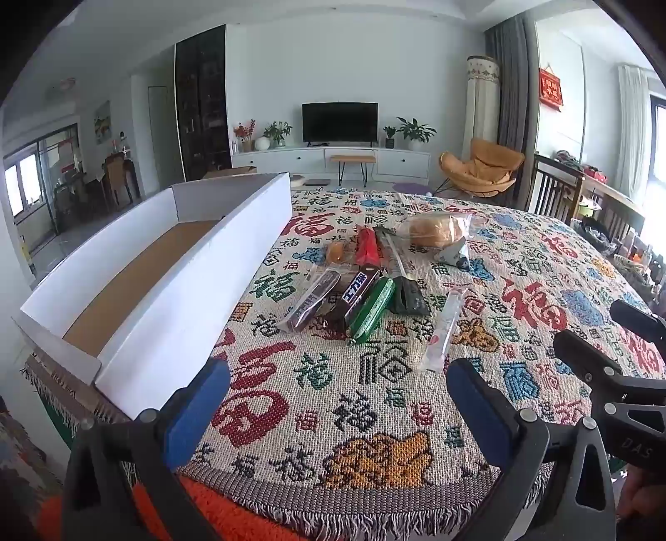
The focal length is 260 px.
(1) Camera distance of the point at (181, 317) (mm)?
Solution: around 194 millimetres
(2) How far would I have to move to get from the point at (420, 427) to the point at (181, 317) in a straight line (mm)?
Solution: around 224 millimetres
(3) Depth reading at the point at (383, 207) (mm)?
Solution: around 590 millimetres
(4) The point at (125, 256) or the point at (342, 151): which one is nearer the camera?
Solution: the point at (125, 256)
